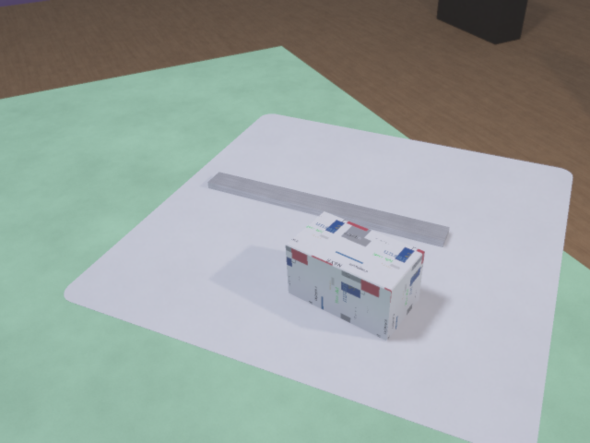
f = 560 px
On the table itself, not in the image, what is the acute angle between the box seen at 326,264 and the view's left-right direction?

37 degrees.

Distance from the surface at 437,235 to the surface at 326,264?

14.1 cm.

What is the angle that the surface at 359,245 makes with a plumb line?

90 degrees.

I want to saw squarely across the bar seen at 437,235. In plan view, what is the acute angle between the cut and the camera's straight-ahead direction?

26 degrees.

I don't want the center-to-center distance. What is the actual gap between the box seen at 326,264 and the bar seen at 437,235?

5.6 cm.

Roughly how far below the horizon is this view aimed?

37 degrees.

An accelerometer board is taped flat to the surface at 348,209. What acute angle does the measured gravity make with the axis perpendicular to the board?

0 degrees.

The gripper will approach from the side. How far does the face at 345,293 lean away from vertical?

0 degrees.

